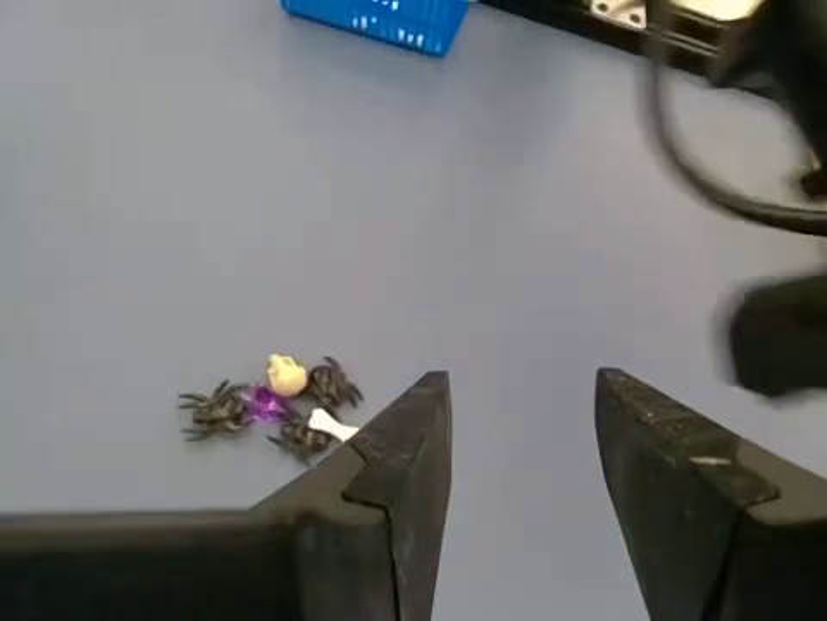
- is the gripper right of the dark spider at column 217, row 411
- yes
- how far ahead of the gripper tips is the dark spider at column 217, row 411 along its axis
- 4.8 in
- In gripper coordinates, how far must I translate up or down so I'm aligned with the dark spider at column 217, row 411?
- down by 2.9 in
